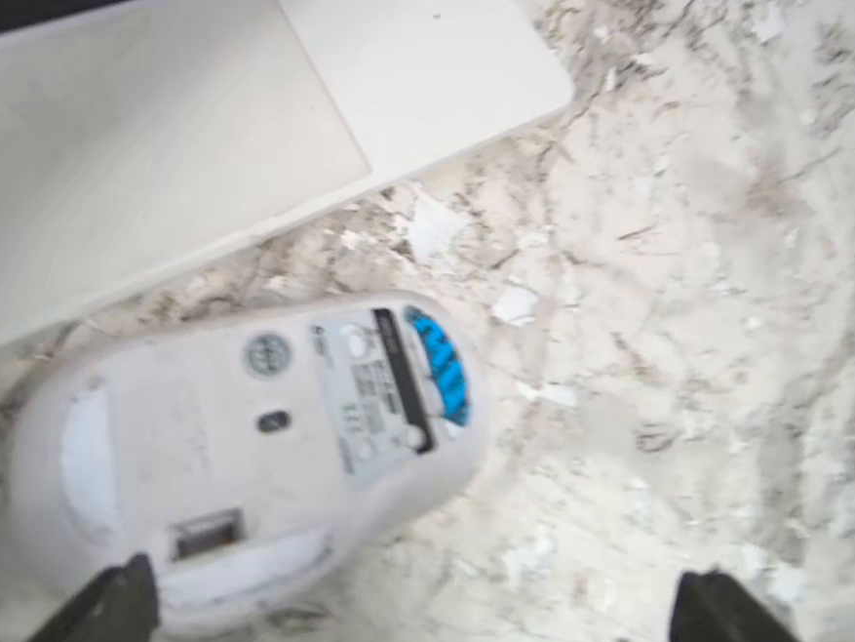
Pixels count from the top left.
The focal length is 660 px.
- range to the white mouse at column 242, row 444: 143 millimetres
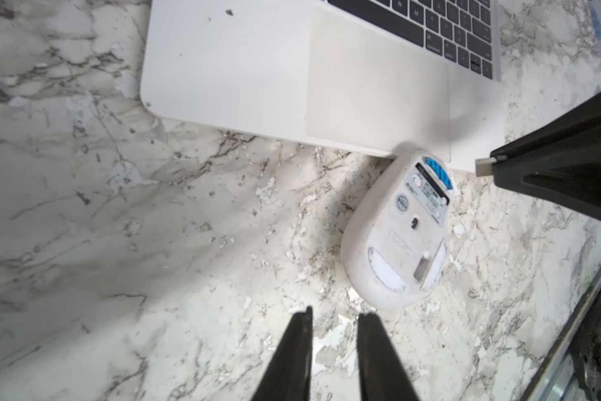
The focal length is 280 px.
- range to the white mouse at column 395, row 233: 167 millimetres
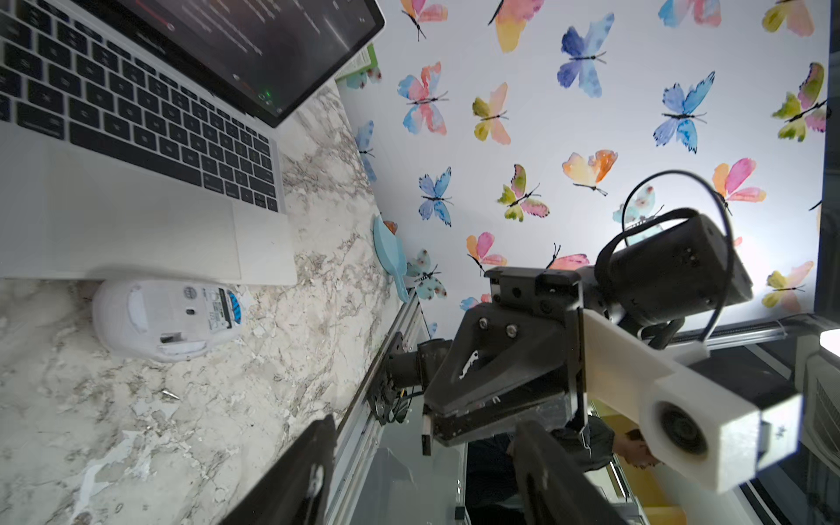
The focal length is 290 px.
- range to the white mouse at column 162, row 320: 222 millimetres
